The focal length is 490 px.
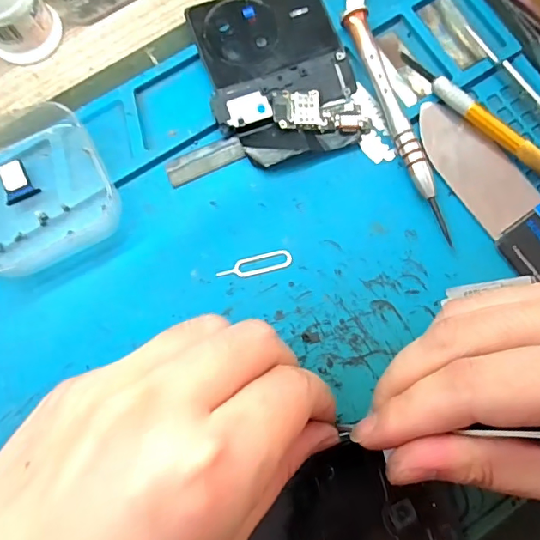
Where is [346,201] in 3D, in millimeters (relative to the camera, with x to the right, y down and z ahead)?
(35, -31, 220)

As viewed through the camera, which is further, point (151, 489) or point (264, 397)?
point (264, 397)

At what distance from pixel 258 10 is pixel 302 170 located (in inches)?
3.16

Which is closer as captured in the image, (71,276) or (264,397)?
(264,397)

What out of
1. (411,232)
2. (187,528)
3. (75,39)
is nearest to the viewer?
(187,528)

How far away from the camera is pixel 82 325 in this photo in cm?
21.8

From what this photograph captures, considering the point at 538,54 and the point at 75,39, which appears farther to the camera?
the point at 75,39

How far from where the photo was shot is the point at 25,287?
0.223m

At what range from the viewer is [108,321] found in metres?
0.218

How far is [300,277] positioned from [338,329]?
0.092 feet

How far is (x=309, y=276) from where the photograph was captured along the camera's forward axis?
0.214 m

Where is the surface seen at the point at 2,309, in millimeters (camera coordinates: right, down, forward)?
(-114, 17, 223)

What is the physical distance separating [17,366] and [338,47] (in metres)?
0.201

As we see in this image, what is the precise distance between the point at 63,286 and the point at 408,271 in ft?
0.493

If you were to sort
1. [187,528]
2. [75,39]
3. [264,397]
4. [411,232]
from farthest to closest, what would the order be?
[75,39], [411,232], [264,397], [187,528]

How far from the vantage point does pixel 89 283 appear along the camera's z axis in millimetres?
221

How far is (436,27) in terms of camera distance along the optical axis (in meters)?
0.236

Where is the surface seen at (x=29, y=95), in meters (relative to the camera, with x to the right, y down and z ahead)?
(-0.113, -0.083, 0.250)

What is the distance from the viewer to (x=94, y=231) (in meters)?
0.224

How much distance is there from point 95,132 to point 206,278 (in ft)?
0.275

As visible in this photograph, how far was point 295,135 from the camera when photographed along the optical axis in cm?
22.3

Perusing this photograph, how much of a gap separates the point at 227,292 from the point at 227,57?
0.110 meters

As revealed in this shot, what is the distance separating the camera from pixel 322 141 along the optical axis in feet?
0.733
